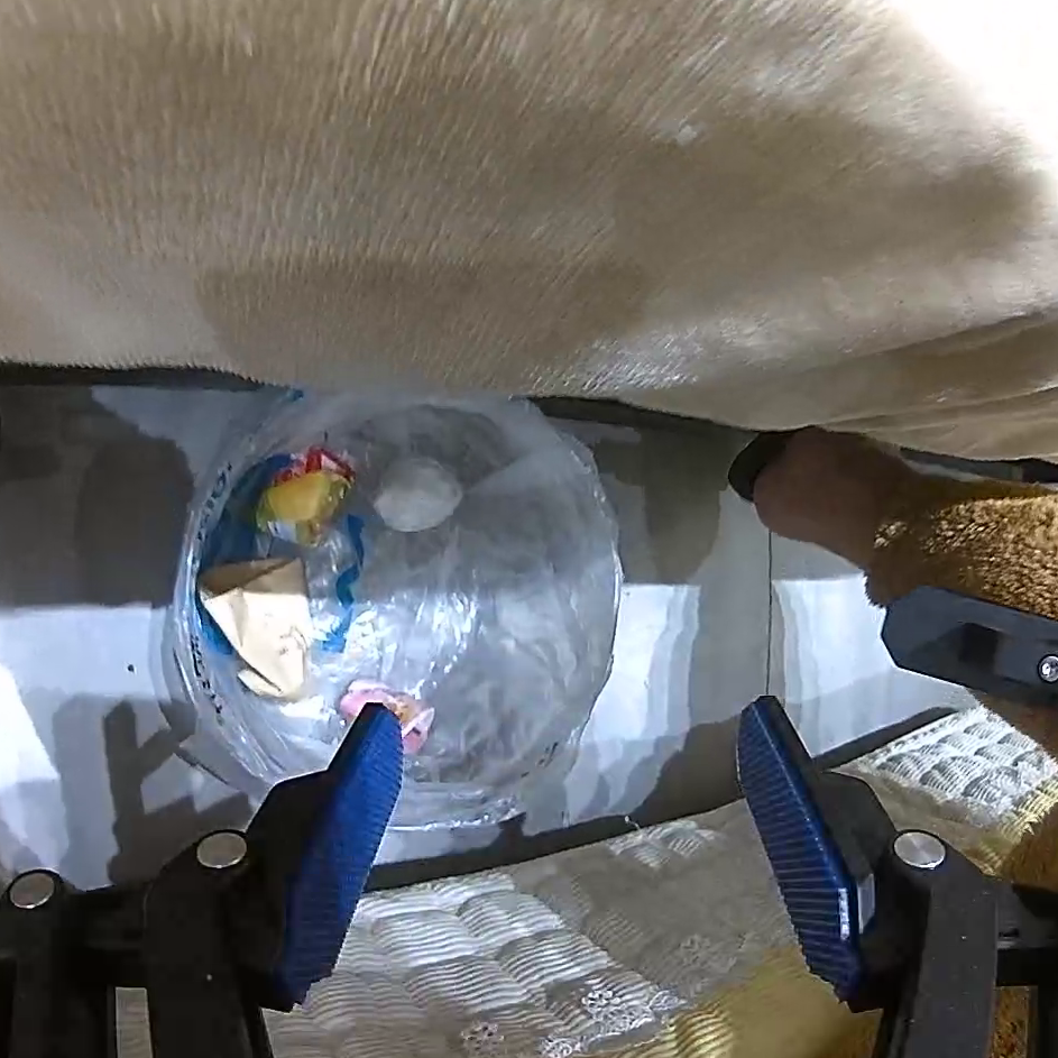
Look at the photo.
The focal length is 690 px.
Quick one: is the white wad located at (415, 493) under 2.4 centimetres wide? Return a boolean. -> False
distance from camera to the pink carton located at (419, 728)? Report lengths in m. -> Approximately 0.436 metres.
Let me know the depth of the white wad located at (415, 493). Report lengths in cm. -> Approximately 45.7 centimetres.
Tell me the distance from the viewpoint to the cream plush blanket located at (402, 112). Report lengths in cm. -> Approximately 7.3 centimetres.
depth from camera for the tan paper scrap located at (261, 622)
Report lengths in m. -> Approximately 0.396 metres.
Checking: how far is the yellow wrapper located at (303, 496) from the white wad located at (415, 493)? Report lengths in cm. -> Approximately 7.6 centimetres.
